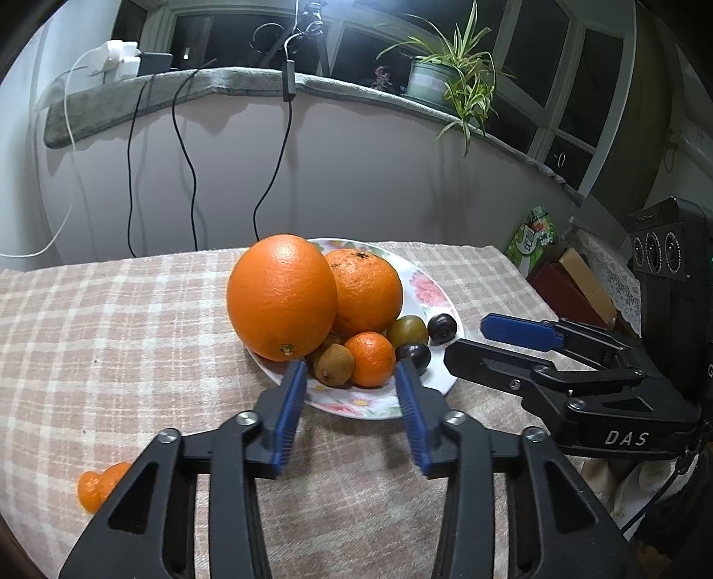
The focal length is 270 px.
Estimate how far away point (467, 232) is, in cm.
66.7
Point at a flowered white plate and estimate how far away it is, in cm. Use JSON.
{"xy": [424, 298], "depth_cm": 24.7}
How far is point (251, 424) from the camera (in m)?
0.076
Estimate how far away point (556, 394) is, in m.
0.078
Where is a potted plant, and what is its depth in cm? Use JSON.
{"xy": [461, 89], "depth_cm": 33.7}
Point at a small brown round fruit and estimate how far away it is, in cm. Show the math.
Pixel: (335, 362)
Opposite edges: (317, 380), (350, 353)
Span in pixels = sqrt((350 - 317)^2 + (380 - 353)^2) = 43 px
Physical span: about 2.6 cm
Distance from the camera = focal length * physical span / span in pixels = 270 * 2.6 / 43 = 16.3 cm
